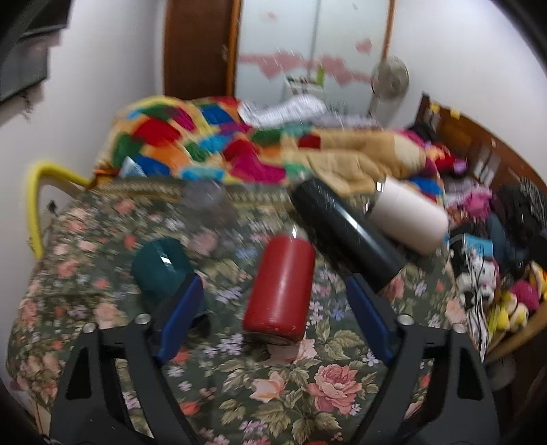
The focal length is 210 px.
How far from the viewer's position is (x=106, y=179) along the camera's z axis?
1.735 ft

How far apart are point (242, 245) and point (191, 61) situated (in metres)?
2.576

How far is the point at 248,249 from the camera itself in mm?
268

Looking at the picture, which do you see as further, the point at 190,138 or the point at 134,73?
the point at 134,73

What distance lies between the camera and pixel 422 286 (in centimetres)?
24.3

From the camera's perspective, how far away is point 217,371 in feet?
0.529

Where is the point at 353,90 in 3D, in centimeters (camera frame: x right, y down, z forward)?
(79.7, -130.5, 170.5)

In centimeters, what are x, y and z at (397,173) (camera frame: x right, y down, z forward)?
(40.7, -15.4, 59.5)

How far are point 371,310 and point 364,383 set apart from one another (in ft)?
0.538

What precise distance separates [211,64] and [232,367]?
2.661m

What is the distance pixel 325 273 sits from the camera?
9.84 inches

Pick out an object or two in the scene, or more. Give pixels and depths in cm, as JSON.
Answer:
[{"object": "red cup", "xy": [282, 286], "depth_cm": 18.0}, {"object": "black tumbler", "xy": [345, 231], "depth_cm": 23.8}, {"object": "floral bedspread", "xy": [308, 387], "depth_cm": 15.5}, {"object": "white cup", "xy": [409, 216], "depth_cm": 25.3}, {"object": "teal cup", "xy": [161, 265], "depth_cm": 17.2}]

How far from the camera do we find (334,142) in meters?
0.655

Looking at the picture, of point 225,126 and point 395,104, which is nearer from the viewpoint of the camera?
point 225,126

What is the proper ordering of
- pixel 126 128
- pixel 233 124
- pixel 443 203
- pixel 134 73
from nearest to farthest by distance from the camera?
pixel 126 128
pixel 443 203
pixel 233 124
pixel 134 73

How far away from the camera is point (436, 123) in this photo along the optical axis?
1025 millimetres

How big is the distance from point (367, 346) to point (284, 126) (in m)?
0.729

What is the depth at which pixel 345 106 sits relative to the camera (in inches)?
71.51
